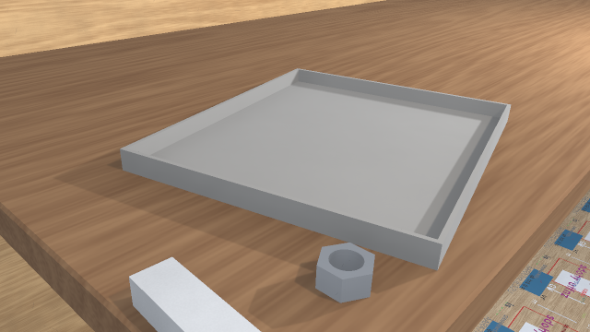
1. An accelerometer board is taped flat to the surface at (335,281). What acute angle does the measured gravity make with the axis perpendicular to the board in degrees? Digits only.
89
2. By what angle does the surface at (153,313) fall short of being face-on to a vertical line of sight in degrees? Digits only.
90
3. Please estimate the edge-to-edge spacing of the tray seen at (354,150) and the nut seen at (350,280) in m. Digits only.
0.019
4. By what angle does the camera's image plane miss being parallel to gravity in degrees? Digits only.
26
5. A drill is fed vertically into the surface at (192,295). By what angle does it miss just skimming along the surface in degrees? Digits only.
90
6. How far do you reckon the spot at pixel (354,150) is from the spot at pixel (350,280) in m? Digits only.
0.165
